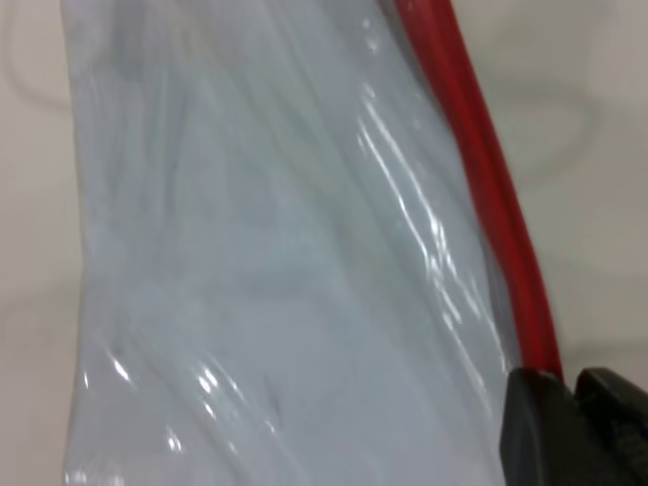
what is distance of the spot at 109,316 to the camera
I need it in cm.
26.9
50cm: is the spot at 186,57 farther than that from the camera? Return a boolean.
false
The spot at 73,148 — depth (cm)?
29.7
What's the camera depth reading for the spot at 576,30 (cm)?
23.5
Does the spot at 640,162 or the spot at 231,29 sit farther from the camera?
spot at 231,29
